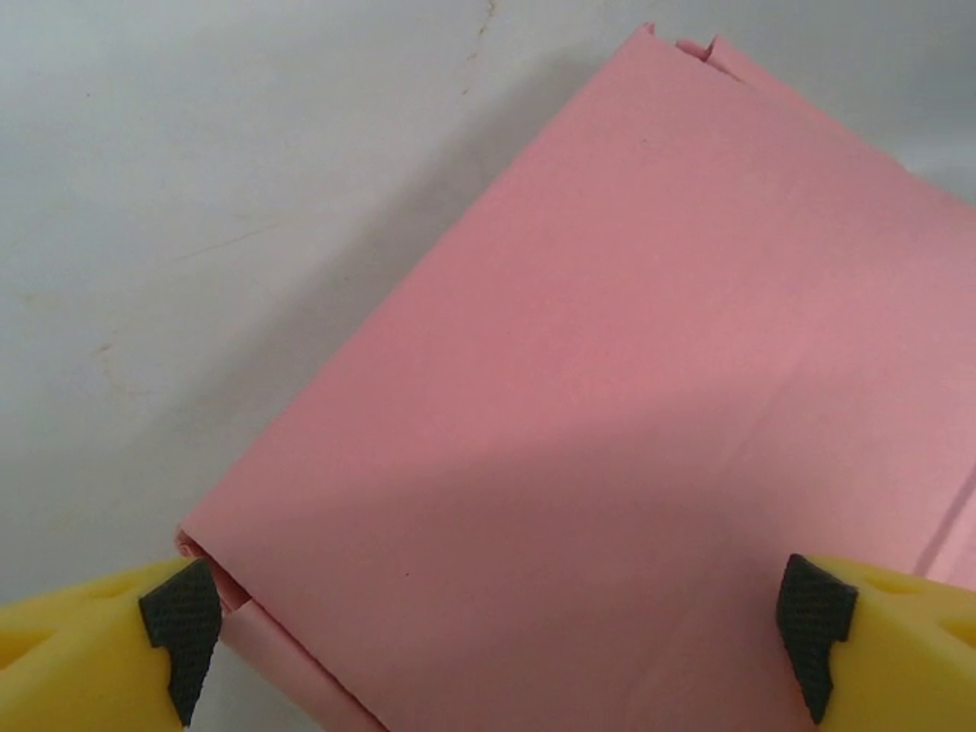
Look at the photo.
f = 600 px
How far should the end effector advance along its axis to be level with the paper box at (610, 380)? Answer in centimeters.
2.9 cm.

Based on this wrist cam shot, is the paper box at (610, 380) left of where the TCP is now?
No.

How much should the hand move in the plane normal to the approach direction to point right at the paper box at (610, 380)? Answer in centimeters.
Right 2.0 cm, up 2.2 cm.

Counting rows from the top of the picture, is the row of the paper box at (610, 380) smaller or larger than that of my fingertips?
Smaller.

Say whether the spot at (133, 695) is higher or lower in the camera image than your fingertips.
Lower.

